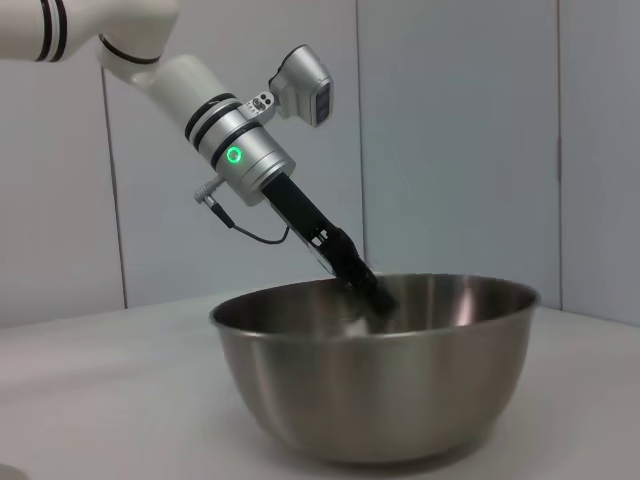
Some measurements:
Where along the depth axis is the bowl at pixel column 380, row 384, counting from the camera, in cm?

Approximately 32.6 centimeters

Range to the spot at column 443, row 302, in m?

Approximately 0.493 meters

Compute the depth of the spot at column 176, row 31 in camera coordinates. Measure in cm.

Approximately 85.0 centimeters

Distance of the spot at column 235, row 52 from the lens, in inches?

Approximately 35.4 inches

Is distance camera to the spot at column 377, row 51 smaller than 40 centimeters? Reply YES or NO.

NO

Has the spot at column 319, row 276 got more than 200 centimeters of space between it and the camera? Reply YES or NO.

NO

